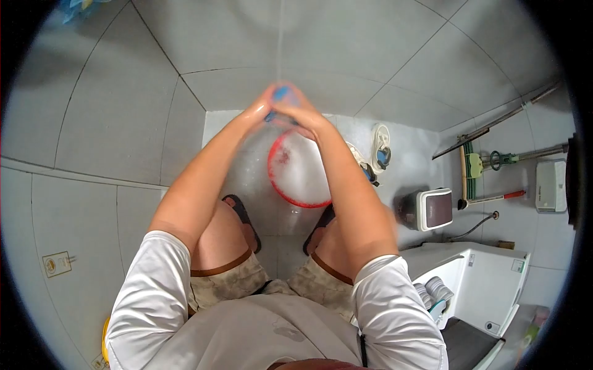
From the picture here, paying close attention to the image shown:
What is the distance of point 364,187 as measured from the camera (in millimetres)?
338

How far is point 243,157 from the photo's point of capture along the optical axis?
872mm

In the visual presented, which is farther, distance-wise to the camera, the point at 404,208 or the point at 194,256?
the point at 404,208

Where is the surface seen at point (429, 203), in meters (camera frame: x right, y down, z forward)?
(0.602, 0.094, 0.658)

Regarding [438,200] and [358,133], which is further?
[358,133]

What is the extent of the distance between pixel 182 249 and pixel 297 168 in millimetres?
587

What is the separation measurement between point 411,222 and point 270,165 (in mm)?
693

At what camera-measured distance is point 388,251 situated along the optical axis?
0.278 metres

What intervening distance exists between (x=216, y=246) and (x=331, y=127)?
1.142 feet

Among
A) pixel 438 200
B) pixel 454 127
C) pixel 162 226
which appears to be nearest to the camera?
pixel 162 226

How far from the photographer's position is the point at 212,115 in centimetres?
89.8

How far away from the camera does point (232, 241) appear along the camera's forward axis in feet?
1.349

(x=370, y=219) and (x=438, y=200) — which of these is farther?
(x=438, y=200)

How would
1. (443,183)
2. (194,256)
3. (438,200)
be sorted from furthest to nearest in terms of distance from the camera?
(443,183), (438,200), (194,256)

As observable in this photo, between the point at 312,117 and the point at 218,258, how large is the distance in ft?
1.195

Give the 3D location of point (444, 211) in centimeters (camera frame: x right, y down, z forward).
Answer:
(70.8, 13.8, 64.7)

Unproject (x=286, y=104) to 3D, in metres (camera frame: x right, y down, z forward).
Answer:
(-0.008, -0.171, 0.397)

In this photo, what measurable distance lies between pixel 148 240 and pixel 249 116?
0.306 metres

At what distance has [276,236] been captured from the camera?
0.876 m

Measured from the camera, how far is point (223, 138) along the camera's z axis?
355 millimetres

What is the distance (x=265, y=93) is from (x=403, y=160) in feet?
2.892

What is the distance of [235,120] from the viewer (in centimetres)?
36.9

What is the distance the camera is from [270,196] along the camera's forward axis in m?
0.887
